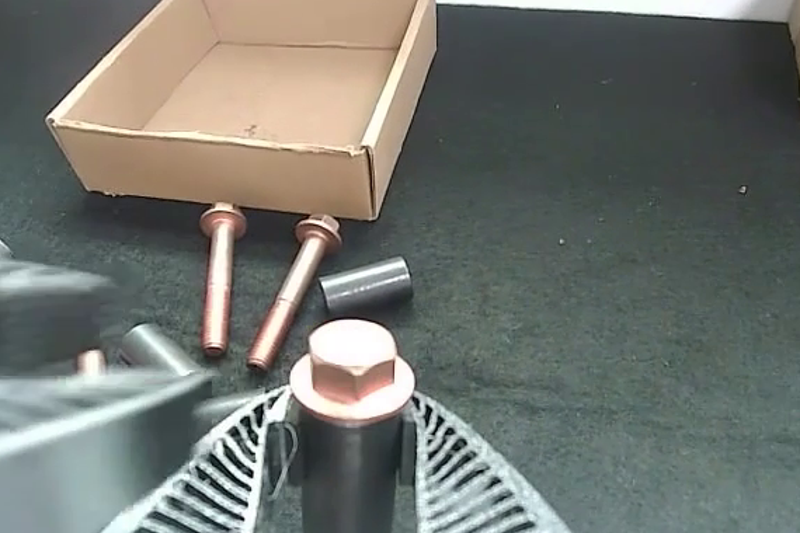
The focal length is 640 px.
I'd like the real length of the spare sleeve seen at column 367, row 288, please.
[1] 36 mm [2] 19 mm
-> 1
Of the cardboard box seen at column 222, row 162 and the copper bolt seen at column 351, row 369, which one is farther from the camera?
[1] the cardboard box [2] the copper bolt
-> 1
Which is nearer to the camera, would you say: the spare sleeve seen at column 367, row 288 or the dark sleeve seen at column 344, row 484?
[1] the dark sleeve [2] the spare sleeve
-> 1
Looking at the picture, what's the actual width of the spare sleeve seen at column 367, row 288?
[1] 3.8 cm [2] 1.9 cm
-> 2
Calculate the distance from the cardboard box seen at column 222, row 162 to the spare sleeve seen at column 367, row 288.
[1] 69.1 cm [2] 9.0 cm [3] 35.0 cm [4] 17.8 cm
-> 2
